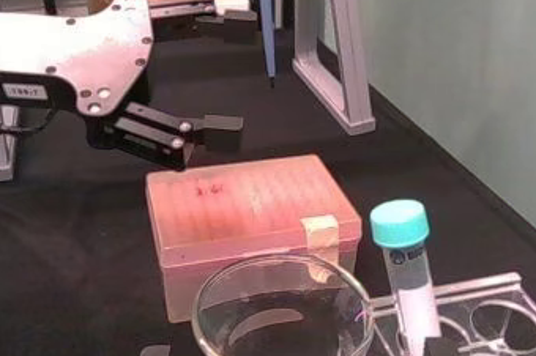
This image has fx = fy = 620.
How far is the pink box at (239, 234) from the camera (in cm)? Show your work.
Physical size ≈ 11.6 cm
Edges: (156, 249), (356, 214)
Apparent size = √((356 - 156)² + (249 - 214)²) = 203 px
Distance from the camera = focal length × physical size / apparent size = 620 × 11.6 / 203 = 35.4 cm
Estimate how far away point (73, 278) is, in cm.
38.3
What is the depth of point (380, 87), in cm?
145.7
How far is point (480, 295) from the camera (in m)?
0.28
